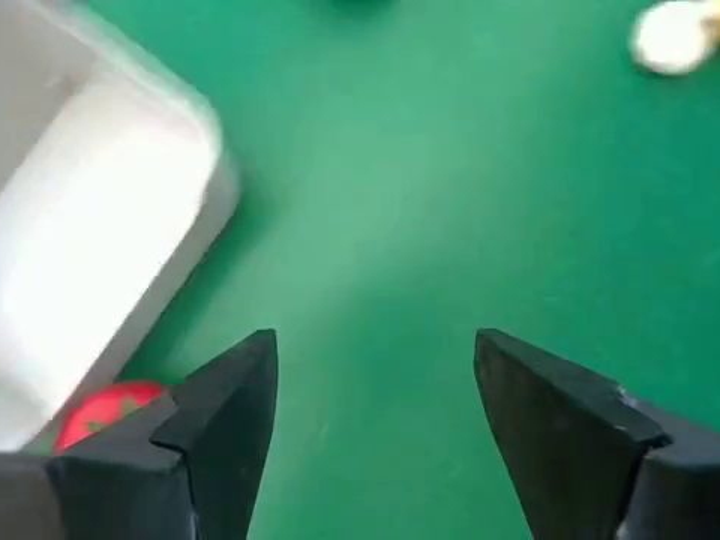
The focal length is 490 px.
From the camera, how far is the spot at pixel (182, 150)?
(A) 1009 mm (B) 277 mm (C) 528 mm (D) 145 mm
-> B
Is the spot at pixel (488, 197) or is the spot at pixel (492, 344) the farther one from the camera?
(A) the spot at pixel (492, 344) (B) the spot at pixel (488, 197)
-> B
Which has the larger distance to the camera, the spot at pixel (218, 26) or the spot at pixel (107, 341)?
(A) the spot at pixel (107, 341) (B) the spot at pixel (218, 26)
-> B
Is the whitish basket located at (75, 255) more than 200 mm from where the picture was taken?
(A) No (B) Yes
-> B
